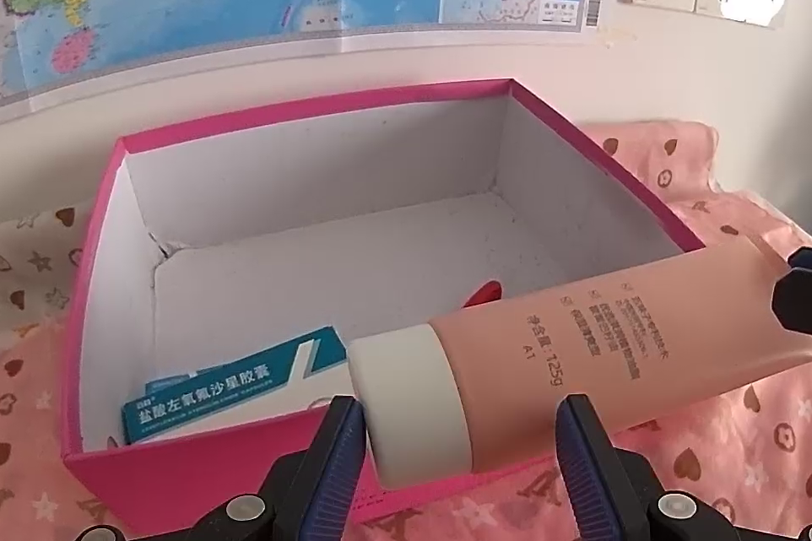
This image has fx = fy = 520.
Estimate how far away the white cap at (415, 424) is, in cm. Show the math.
True span ≈ 3.8 cm
Edges: (391, 331), (430, 480)
Span in pixels = √((430 − 391)² + (480 − 331)²) = 154 px
Depth = focal length × true span / span in pixels = 520 × 3.8 / 154 = 12.8 cm
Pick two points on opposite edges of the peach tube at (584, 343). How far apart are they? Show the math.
True span ≈ 4.3 cm
Edges: (567, 284), (609, 430)
Span in pixels = √((609 − 567)² + (430 − 284)²) = 152 px
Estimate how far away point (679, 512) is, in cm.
7.3
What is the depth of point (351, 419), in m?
0.11
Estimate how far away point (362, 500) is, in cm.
20.9
